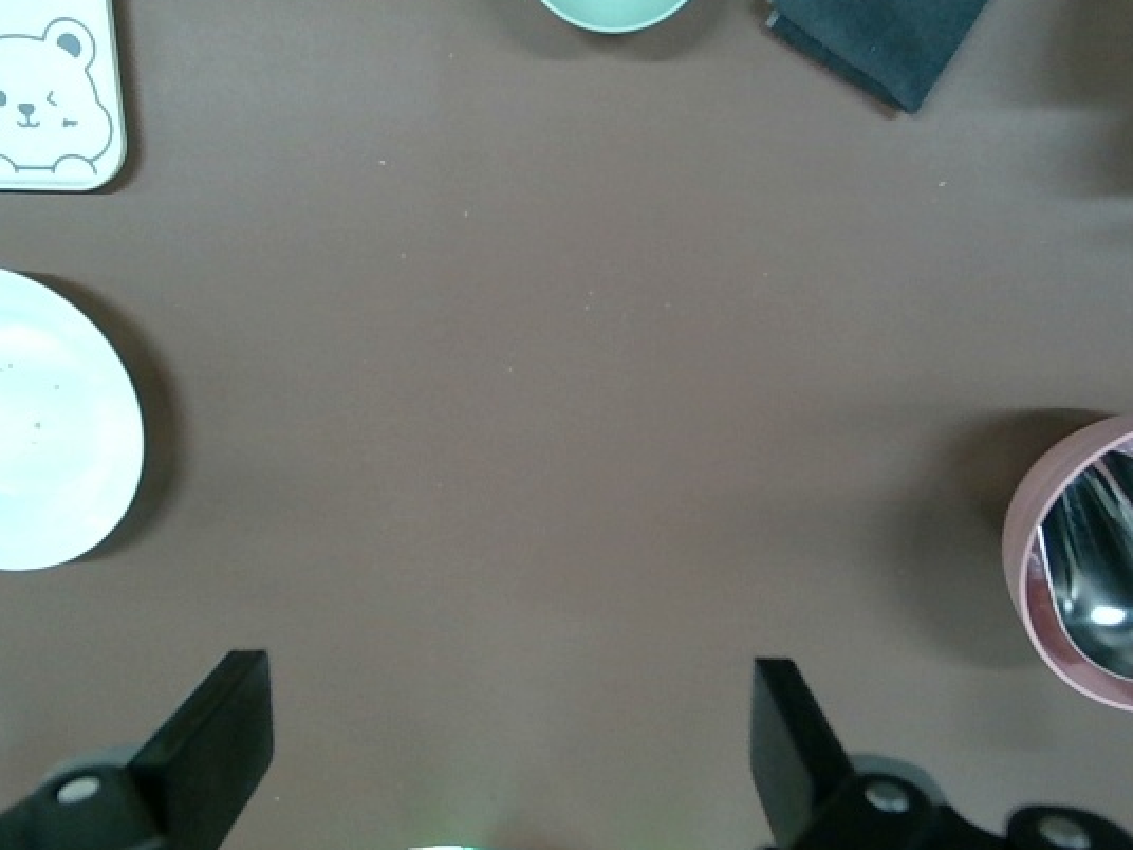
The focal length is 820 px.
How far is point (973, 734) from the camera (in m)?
0.625
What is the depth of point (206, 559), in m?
0.625
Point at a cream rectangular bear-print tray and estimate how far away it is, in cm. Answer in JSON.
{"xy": [5, 79], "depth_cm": 54.7}
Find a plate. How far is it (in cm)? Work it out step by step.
Pixel: (13, 404)
Opposite edges: (16, 275), (16, 569)
Apparent span = 569 − 275 = 294 px
Physical span ≈ 21.7 cm
Depth = focal length × physical span ÷ apparent span = 820 × 21.7 ÷ 294 = 60.5 cm
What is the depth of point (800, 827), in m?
0.116
